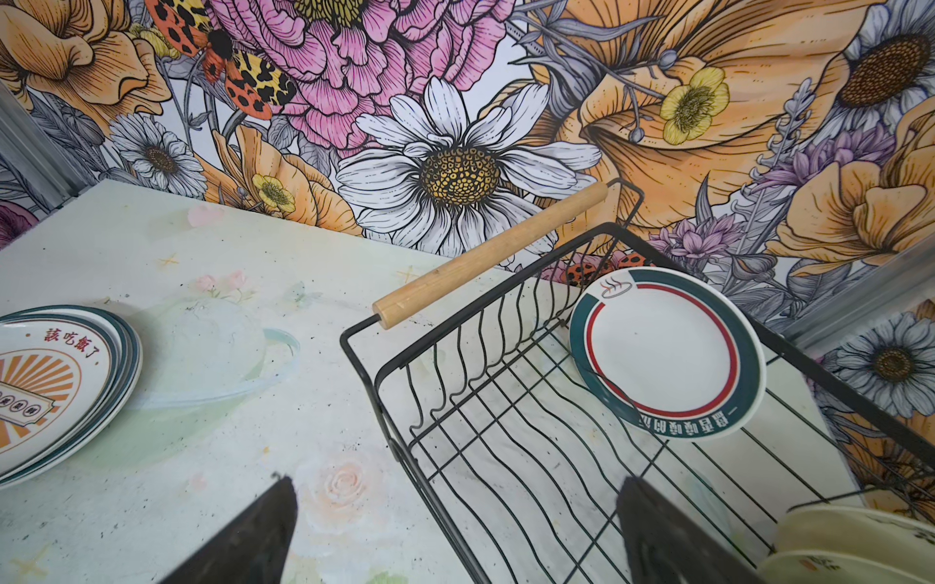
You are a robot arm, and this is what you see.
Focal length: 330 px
To set a cup down right next to the ringed white plate at pixel [663, 354], which side of the image should it go on, right or left? Answer in JSON.
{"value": "right"}

Of two statements, 'the ringed white plate at pixel [663, 354] is left of the centre' and 'the ringed white plate at pixel [663, 354] is right of the centre', which is false, the second or the first? Answer in JSON.
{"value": "the first"}

